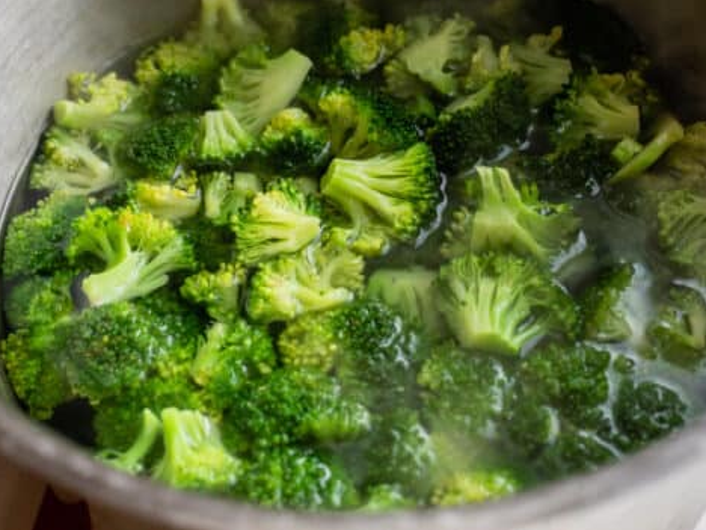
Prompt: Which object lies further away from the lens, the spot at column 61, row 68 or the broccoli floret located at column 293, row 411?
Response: The spot at column 61, row 68

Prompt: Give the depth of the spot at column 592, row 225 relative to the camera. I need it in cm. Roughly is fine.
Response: ~52 cm

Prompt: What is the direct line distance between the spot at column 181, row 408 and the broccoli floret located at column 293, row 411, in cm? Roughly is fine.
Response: ~4 cm

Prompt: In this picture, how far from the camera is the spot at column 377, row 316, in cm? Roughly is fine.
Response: ~48 cm

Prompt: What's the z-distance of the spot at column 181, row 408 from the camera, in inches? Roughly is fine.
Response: ~18 in

